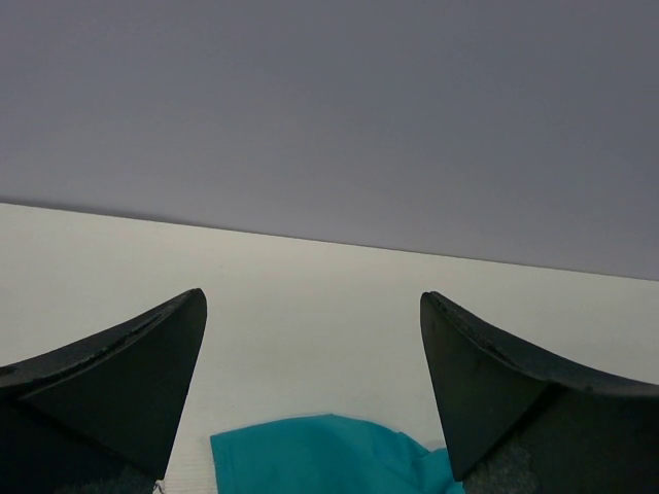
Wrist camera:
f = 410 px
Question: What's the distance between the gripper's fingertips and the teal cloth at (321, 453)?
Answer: about 28.3 centimetres

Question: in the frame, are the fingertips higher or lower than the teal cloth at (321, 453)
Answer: higher

